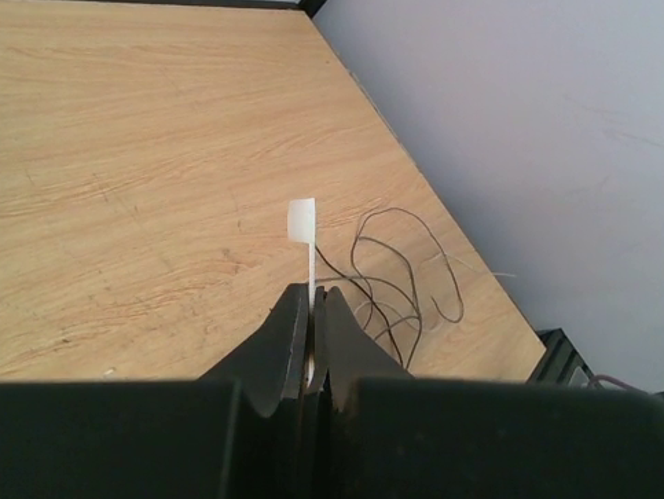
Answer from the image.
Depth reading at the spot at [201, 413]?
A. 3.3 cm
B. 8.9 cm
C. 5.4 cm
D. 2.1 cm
A.
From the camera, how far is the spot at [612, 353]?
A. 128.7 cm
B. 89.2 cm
B.
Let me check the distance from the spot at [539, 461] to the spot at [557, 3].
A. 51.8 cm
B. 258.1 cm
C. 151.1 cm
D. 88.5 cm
D.
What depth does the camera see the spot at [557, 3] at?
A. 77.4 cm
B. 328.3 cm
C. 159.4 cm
A.
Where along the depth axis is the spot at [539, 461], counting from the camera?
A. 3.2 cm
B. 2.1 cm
A.
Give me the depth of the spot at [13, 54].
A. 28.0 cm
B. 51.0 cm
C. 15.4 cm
B.
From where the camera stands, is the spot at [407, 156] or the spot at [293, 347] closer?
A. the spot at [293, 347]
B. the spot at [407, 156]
A.
